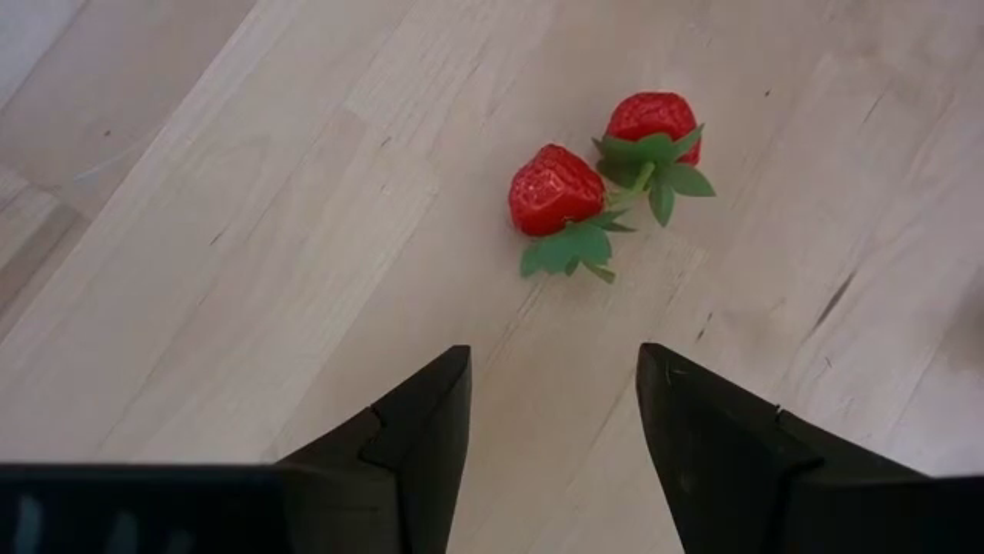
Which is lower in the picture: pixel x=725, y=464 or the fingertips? In the picture, pixel x=725, y=464 appears lower than the fingertips.
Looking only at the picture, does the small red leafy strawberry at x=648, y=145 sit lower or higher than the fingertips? The small red leafy strawberry at x=648, y=145 is higher in the picture.
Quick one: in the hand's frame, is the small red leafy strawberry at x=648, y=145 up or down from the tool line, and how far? In the eye-in-hand camera, the up/down gap between the gripper's aim and the small red leafy strawberry at x=648, y=145 is 1.7 inches up.
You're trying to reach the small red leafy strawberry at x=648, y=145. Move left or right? For alignment with the small red leafy strawberry at x=648, y=145, the direction of travel is right.
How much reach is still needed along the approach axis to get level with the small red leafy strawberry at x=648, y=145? The approach-axis offset between the TCP and the small red leafy strawberry at x=648, y=145 is 2.5 inches.
